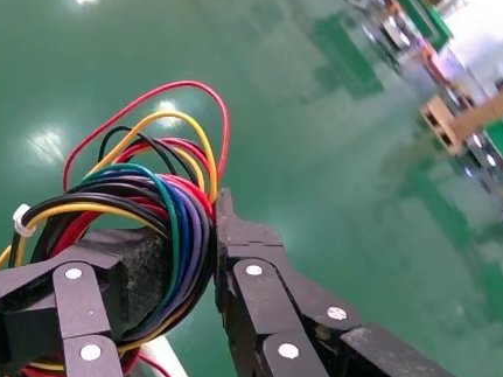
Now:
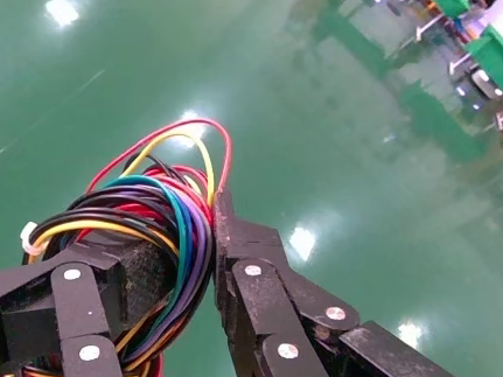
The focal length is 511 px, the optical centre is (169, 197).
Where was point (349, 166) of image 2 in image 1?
[407, 320]
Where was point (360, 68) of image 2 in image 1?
[437, 231]
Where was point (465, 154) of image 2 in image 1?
out of view
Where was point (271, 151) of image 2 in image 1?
[332, 282]
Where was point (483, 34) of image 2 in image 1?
out of view
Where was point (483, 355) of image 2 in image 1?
out of view
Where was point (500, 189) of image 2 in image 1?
out of view
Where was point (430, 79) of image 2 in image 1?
out of view
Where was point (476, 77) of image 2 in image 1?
out of view
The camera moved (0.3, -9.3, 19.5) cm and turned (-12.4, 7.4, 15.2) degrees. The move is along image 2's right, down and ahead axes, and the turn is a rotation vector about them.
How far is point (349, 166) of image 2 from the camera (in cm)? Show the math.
Match in image 1: (407, 320)
Lens distortion: small
Without the rotation = (407, 320) rotated by (12.4, -7.4, -15.2) degrees = (336, 152)
Disparity in y = 152 - 166 = -14 px
Pixels from centre = 152 - 197 = -45 px
Depth = (focal length * move down - pixels from centre * move ahead) / disparity = (511 * (-9.3) - (-45) * 19.5) / (-14) = (-4752.3 - (-877.5)) / (-14) = -3874.8 / (-14) = 276.8 cm
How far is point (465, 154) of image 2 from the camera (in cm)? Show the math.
Match in image 1: out of view, so can't triangulate
Depth: about 391.5 cm
